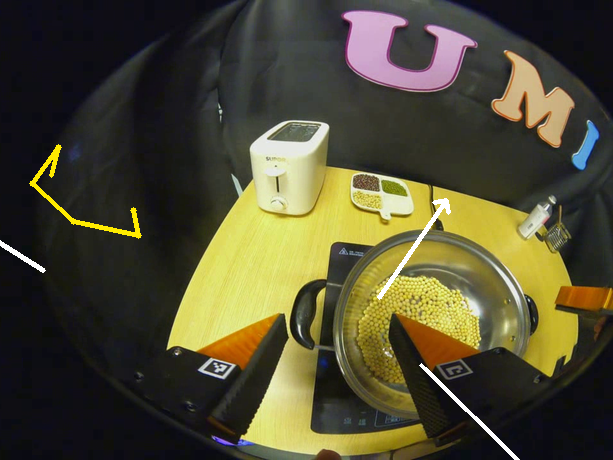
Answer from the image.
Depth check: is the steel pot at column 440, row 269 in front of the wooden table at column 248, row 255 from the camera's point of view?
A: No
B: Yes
B
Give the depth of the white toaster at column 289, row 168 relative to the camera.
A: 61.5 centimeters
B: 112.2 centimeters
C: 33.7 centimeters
C
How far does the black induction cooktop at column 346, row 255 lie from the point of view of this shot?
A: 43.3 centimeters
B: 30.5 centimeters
B
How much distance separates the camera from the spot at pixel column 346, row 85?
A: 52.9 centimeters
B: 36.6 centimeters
B
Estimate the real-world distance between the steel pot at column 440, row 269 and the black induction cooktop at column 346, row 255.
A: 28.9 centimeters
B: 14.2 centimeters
B
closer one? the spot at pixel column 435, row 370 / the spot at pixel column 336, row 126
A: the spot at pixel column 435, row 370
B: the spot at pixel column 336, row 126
A
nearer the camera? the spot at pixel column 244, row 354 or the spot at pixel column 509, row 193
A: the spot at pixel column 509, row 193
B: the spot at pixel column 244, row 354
B
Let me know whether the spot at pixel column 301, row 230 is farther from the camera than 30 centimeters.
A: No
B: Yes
B
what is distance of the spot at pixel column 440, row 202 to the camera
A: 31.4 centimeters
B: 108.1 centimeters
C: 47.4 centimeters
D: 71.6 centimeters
C
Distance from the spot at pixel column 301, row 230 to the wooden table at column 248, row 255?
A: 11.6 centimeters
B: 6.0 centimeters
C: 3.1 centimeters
A
